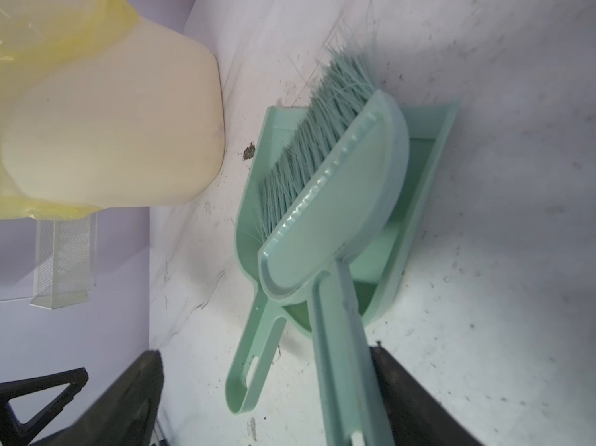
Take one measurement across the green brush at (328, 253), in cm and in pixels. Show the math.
Real size: about 17.9 cm
Edge pixels: (322, 408), (337, 52)
Size in pixels = sqrt((337 - 322)^2 + (408 - 52)^2) = 356 px
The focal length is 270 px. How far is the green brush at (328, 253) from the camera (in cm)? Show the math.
Depth = focal length * real size / size in pixels = 270 * 17.9 / 356 = 13.6 cm
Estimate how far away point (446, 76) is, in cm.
12.2
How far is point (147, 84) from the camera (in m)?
0.270
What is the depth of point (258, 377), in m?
0.177
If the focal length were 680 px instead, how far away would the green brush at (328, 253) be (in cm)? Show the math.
Depth = focal length * real size / size in pixels = 680 * 17.9 / 356 = 34.2 cm
